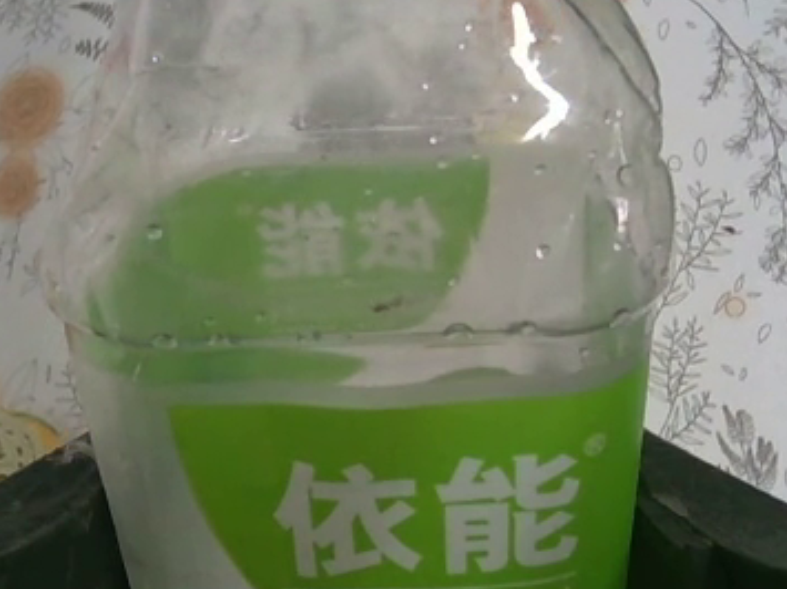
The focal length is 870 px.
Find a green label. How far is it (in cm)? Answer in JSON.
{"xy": [440, 545], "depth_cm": 8.0}
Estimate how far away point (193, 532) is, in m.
0.08
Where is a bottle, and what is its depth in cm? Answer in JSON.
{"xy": [362, 251], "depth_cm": 7.8}
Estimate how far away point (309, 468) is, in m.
0.08
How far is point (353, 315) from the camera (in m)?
0.08
